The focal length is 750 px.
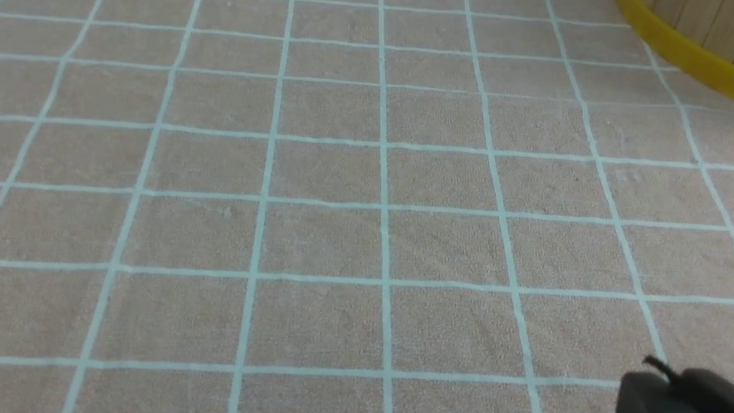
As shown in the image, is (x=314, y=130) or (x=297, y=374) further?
(x=314, y=130)

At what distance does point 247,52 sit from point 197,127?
0.063m

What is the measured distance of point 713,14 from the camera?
0.368m

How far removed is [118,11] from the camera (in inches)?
15.09

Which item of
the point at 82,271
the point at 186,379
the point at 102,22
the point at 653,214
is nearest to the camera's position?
the point at 186,379

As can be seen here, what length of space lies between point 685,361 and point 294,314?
0.445 feet

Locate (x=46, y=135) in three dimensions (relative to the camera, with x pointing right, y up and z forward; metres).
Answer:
(-0.130, 0.029, 0.310)

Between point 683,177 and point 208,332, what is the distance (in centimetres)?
21.4

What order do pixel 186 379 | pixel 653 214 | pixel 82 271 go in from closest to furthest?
pixel 186 379 → pixel 82 271 → pixel 653 214

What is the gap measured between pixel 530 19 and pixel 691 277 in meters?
0.186

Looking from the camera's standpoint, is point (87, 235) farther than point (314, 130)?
No

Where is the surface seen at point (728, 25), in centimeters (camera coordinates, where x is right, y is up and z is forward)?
(17.3, 8.7, 36.4)

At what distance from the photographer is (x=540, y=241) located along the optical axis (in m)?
0.292

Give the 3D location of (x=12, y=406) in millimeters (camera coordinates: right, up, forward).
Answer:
(-105, -59, 222)

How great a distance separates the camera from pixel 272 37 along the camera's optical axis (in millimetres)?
378

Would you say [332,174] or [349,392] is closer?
[349,392]

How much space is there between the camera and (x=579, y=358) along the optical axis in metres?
0.253

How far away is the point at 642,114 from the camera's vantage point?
357 mm

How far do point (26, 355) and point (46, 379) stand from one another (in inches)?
0.48

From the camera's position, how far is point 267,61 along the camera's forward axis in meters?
0.364

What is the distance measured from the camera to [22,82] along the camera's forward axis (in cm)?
33.4

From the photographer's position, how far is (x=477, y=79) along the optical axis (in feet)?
1.213

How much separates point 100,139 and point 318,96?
0.096 m
